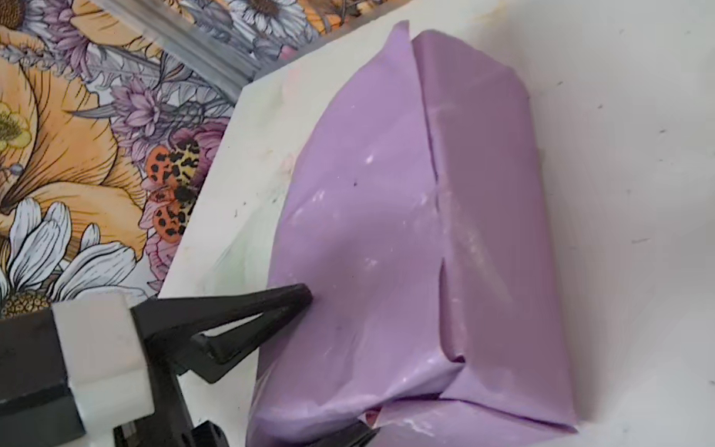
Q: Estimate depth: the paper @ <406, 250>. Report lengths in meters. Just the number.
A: 0.216
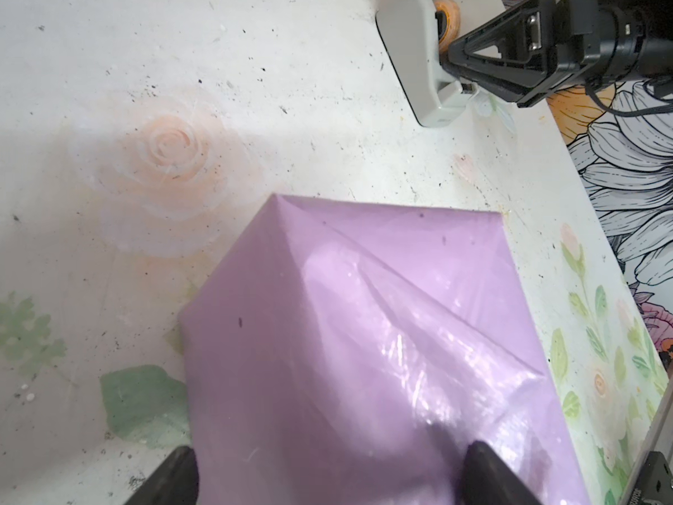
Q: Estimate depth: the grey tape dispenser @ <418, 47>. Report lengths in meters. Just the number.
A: 0.342
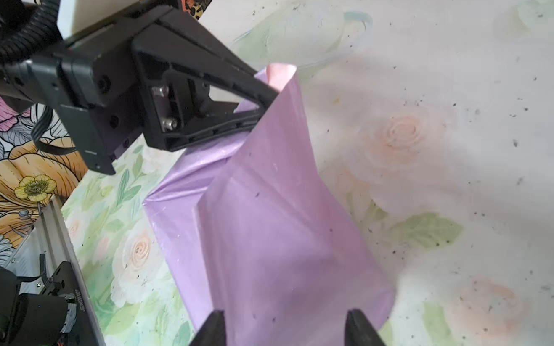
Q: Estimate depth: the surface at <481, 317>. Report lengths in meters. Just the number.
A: 0.192
